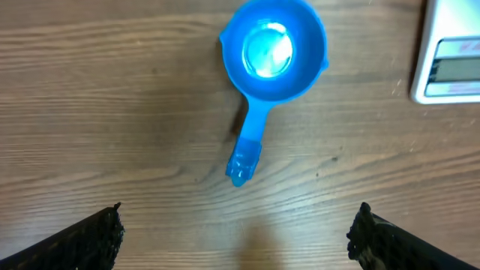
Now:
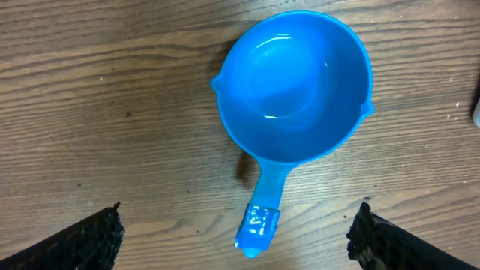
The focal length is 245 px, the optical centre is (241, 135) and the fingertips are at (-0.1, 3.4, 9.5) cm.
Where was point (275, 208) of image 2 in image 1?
[258, 141]
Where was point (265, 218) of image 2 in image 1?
[249, 150]
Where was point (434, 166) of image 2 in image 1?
[386, 134]
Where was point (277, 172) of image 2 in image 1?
[260, 109]
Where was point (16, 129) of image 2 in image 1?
[68, 77]
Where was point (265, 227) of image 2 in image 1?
[249, 159]
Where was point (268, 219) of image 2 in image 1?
[252, 151]
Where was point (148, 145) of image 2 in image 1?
[165, 98]
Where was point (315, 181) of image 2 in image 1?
[292, 139]
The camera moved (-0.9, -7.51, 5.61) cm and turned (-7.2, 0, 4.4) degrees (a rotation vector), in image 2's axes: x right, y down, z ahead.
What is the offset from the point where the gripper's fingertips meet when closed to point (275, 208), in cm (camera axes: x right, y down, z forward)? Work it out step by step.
Same point in image 1: (258, 141)
Lens distortion: small
Corrected for the turn = (258, 141) rotated by (7.2, 0, -4.4) degrees = (257, 109)
Disparity in y = 109 - 208 = -99 px
Pixels from centre = 109 - 135 = -26 px
Depth = (focal length * move down - pixels from centre * move ahead) / disparity = (245 * (-7.51) - (-26) * 5.61) / (-99) = (-1839.95 - (-145.86)) / (-99) = -1694.09 / (-99) = 17.1 cm
Right of the camera = (x - centre x) * depth / focal length = (275 - 241) * 17.1 / 245 = 2.4 cm
Down from the camera = (y - centre y) * depth / focal length = (208 - 135) * 17.1 / 245 = 5.1 cm
From the fingertips = (right, down, depth) - fingertips = (2.4, 5.1, 17.1) - (-0.1, 3.4, 9.5) = (2.5, 1.7, 7.6) cm
If I closed now, would that point be between the fingertips? no
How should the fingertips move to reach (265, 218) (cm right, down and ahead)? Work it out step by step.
Same point in image 1: (249, 150)
Lens distortion: small
Corrected for the turn = (249, 150) rotated by (7.2, 0, -4.4) degrees = (249, 119)
Disparity in y = 119 - 218 = -99 px
Pixels from centre = 119 - 135 = -16 px
Depth = (focal length * move down - pixels from centre * move ahead) / disparity = (245 * (-7.51) - (-16) * 5.61) / (-99) = (-1839.95 - (-89.76)) / (-99) = -1750.19 / (-99) = 17.7 cm
Right of the camera = (x - centre x) * depth / focal length = (265 - 241) * 17.7 / 245 = 1.7 cm
Down from the camera = (y - centre y) * depth / focal length = (218 - 135) * 17.7 / 245 = 6.0 cm
From the fingertips = (right, down, depth) - fingertips = (1.7, 6.0, 17.7) - (-0.1, 3.4, 9.5) = (1.8, 2.6, 8.2) cm
If I closed now, would that point be between the fingertips? no
